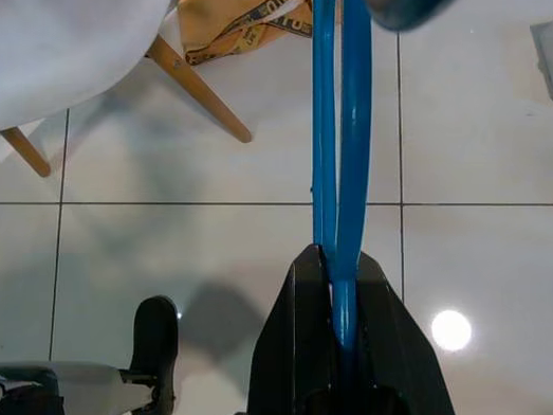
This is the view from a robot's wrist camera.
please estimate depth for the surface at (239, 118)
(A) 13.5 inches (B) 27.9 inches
B
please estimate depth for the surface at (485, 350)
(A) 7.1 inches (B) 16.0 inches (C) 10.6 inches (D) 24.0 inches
D
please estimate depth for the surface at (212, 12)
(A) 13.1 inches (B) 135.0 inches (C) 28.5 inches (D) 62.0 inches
C
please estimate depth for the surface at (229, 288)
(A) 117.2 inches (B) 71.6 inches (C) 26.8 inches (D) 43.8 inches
C
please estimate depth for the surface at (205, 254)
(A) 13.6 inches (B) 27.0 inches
B
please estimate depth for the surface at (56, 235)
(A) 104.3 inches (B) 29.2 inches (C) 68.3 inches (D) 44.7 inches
B
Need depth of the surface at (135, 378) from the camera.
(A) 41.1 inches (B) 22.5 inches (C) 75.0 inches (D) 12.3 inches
B
